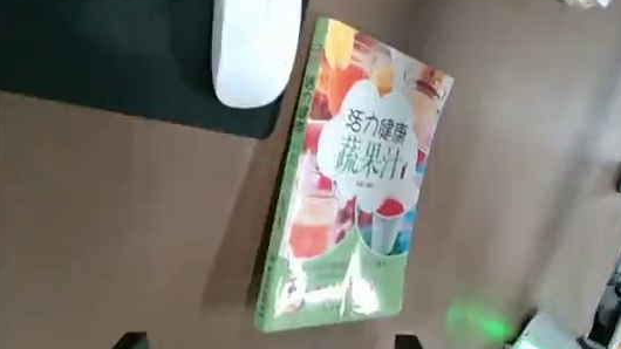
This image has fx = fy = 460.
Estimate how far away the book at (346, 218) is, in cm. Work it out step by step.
Actual size: about 24.4 cm
Opposite edges: (322, 324), (386, 45)
Size in the image = sqrt((386 - 322)^2 + (324 - 45)^2) = 286 px
Distance = focal length * actual size / size in the image = 460 * 24.4 / 286 = 39.2 cm
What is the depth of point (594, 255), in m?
1.188
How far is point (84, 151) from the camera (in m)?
0.253
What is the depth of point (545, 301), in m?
1.008
